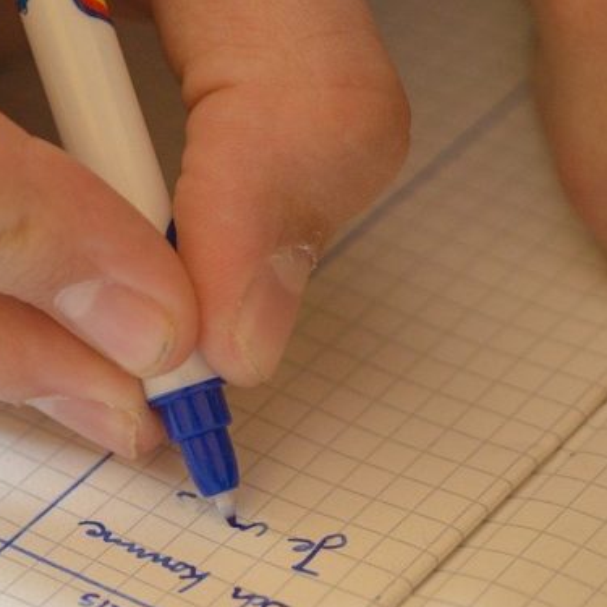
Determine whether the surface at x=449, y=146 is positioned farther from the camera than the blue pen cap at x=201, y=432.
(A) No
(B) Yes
B
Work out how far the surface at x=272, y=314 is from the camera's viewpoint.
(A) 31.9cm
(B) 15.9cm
A
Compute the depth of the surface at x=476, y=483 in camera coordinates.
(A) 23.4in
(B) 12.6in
B
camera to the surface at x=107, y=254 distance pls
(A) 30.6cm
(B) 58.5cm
A
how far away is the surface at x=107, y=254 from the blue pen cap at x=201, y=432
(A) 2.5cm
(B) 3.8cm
A
